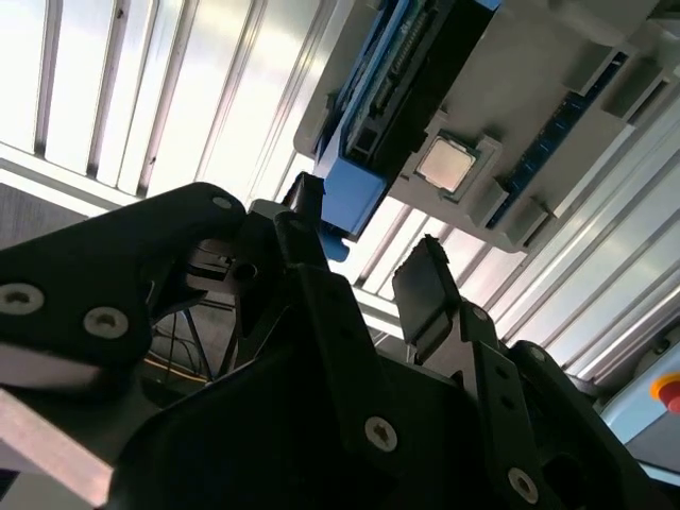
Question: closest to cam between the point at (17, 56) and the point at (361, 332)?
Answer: the point at (361, 332)

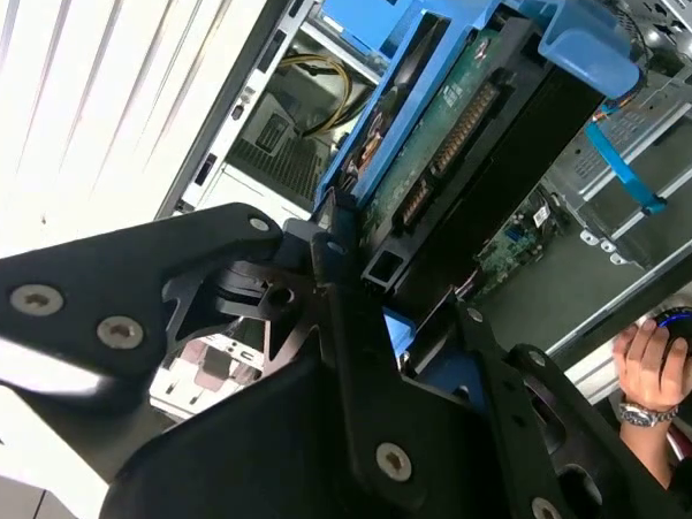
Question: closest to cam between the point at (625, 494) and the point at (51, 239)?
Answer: the point at (625, 494)

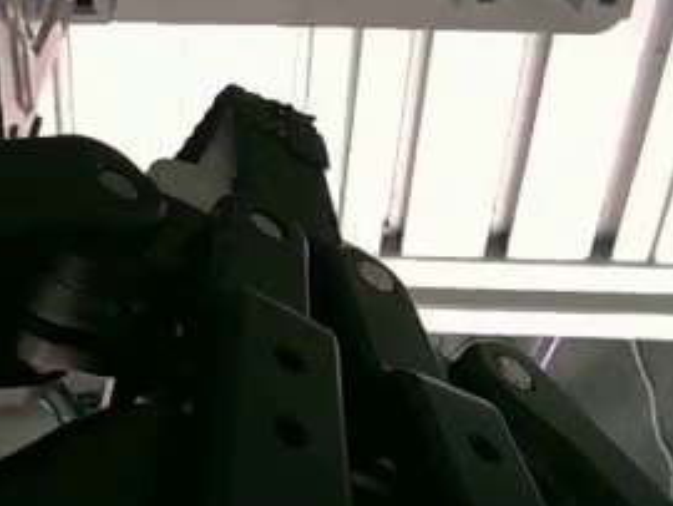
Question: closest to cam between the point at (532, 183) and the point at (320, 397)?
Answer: the point at (320, 397)

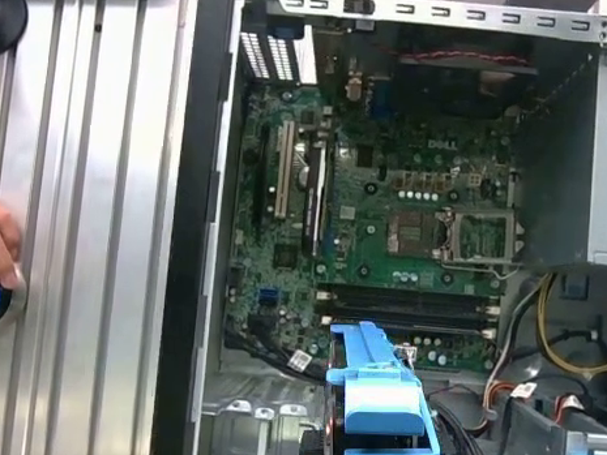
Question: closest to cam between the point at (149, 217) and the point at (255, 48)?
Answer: the point at (255, 48)

